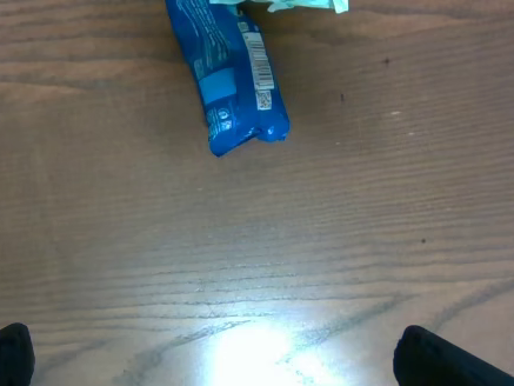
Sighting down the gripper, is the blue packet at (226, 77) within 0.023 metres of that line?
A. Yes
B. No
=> B
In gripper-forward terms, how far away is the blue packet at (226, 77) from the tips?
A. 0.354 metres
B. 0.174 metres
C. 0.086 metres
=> B
